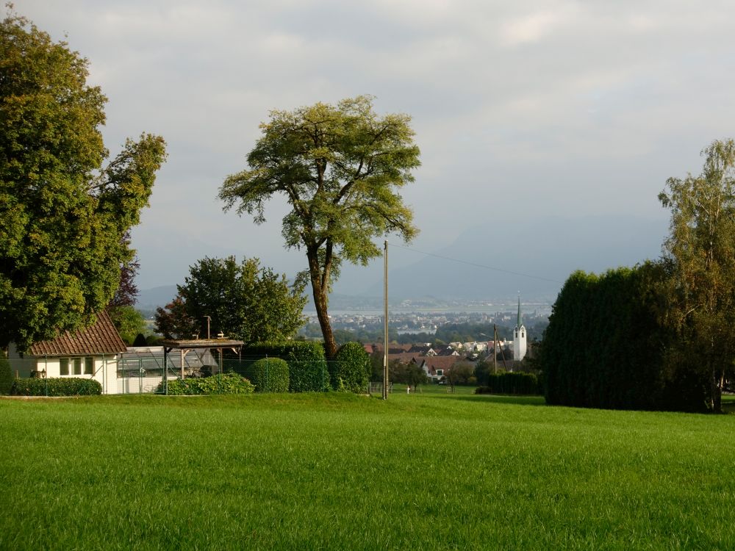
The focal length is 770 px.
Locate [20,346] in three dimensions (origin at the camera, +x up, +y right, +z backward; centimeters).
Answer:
(-318, -1555, -3453)

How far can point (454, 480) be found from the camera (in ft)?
38.2

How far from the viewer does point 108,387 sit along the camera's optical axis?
139 ft

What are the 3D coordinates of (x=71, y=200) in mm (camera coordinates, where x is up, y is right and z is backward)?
(3105, -12192, -31719)

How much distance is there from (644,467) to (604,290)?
35246 millimetres

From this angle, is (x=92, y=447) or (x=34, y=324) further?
(x=34, y=324)

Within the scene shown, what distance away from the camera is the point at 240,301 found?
178 ft

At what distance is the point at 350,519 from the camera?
901 cm

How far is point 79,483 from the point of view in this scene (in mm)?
11016

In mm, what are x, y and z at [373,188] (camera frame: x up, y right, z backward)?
(5407, 388, -47781)

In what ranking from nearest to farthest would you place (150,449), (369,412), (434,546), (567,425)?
1. (434,546)
2. (150,449)
3. (567,425)
4. (369,412)

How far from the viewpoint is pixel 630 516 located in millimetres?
9383

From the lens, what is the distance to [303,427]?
19703mm

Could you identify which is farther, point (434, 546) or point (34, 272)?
point (34, 272)

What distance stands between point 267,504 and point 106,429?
920cm

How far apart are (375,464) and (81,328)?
27.0 meters

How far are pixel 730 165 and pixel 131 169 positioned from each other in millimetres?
31890

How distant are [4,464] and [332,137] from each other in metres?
36.7

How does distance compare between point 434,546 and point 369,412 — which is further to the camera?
point 369,412

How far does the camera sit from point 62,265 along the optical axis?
32.1 metres

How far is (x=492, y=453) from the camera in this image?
14.4m

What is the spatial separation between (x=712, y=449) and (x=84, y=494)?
1325 cm

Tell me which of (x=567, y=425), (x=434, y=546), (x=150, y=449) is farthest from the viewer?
(x=567, y=425)
